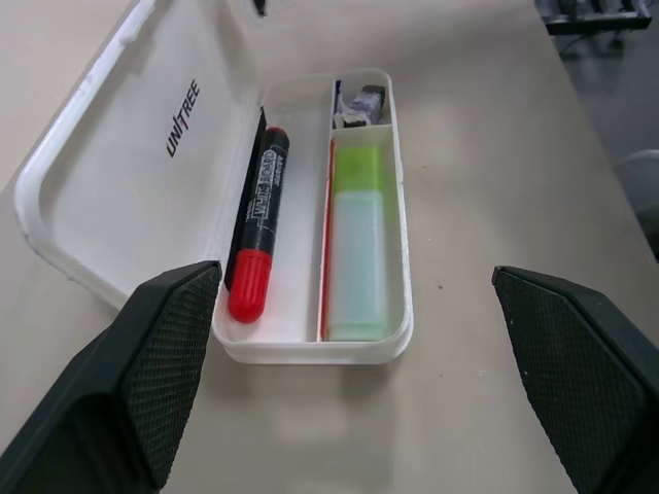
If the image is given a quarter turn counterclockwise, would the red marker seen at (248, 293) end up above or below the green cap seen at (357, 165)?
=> below
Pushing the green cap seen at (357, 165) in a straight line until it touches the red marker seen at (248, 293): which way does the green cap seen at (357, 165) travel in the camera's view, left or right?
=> left
